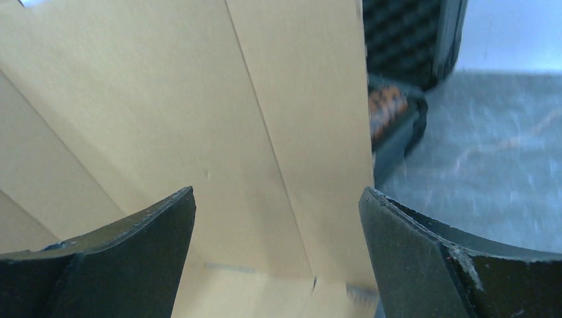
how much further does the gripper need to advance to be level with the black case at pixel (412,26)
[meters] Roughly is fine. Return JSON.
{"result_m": 0.20}
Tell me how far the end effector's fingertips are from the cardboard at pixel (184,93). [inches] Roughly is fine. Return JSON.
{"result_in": 3}
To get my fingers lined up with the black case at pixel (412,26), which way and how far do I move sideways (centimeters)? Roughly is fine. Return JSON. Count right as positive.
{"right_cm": 13}
